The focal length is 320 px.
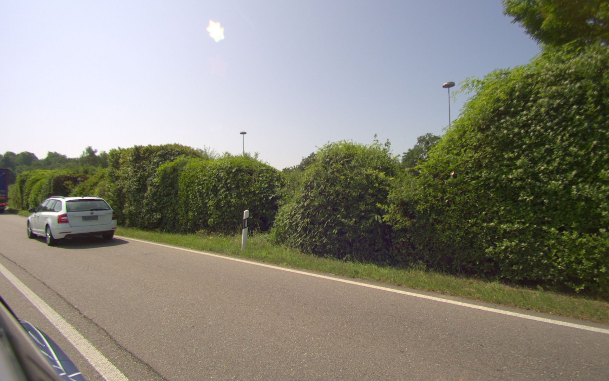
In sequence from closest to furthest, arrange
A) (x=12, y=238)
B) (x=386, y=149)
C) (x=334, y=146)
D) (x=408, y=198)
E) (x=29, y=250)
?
(x=408, y=198) → (x=386, y=149) → (x=334, y=146) → (x=29, y=250) → (x=12, y=238)

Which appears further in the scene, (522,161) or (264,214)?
(264,214)

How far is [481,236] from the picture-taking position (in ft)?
16.4

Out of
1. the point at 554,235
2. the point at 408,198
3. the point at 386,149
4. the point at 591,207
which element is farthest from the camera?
the point at 386,149

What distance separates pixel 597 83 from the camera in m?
4.00

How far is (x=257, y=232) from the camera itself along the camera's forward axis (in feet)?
31.4

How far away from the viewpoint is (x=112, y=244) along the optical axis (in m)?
9.71

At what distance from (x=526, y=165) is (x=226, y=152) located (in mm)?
9251

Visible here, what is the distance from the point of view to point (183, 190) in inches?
444

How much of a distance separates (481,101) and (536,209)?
1.74 m

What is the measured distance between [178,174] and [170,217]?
1.54m

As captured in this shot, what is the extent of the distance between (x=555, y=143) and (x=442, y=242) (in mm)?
2106

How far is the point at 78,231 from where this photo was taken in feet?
28.5

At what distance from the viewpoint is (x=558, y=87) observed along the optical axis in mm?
4267

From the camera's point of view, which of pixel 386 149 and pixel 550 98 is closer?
pixel 550 98

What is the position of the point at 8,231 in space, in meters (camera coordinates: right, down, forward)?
(-12.68, 1.80, 13.78)

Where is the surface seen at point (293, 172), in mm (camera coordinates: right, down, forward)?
(-217, -525, 10274)

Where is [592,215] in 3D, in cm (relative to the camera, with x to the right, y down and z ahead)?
(390, 33, 421)

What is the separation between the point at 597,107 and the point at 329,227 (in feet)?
15.1

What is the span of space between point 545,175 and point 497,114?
1.10 metres

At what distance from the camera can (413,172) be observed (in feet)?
19.6

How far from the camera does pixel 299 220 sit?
7.61 m

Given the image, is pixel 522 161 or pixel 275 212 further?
pixel 275 212
